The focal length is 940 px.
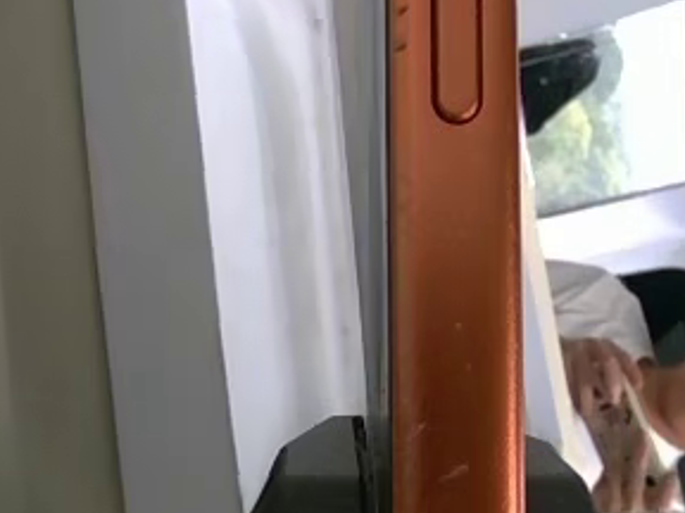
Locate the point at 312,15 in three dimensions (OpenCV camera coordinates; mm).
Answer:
(-9, -72, 292)

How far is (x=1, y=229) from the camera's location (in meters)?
0.137

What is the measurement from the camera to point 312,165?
0.874 feet

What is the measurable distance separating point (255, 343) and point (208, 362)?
46 millimetres

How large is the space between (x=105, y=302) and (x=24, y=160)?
0.090 ft

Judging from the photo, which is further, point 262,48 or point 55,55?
point 262,48

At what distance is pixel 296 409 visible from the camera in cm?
22.6

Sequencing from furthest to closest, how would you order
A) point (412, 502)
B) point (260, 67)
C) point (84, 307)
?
point (260, 67)
point (84, 307)
point (412, 502)

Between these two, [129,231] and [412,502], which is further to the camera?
[129,231]

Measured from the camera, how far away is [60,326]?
14.6 cm

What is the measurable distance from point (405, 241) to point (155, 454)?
10.5 centimetres

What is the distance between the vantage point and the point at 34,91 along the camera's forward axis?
0.153 metres

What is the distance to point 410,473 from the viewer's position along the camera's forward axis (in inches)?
2.32

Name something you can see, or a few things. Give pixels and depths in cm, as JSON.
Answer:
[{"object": "phone", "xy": [457, 219], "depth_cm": 6.3}]

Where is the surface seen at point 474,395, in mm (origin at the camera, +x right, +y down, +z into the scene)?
(8, 9, 60)

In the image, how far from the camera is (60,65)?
16.3cm

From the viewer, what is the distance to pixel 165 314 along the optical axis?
16.2 centimetres

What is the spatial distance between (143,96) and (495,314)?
4.85 inches
